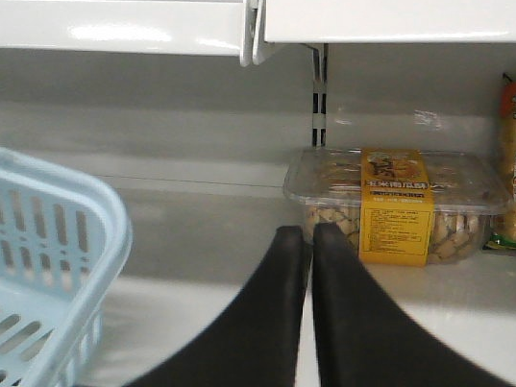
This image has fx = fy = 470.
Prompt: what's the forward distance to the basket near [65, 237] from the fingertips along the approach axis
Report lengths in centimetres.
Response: 22.3 cm.

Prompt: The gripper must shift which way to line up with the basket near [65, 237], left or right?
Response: Left.

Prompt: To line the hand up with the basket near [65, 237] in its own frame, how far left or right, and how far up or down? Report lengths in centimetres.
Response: Left: 18.6 cm; down: 13.3 cm.

